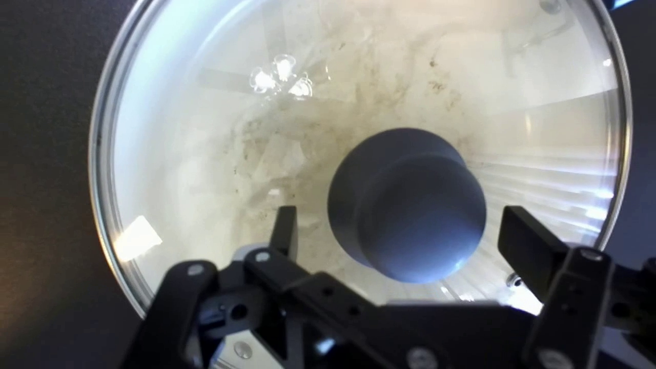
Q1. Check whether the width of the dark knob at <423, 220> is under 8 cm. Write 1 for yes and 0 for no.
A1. 1

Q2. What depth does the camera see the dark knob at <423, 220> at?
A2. About 14.1 cm.

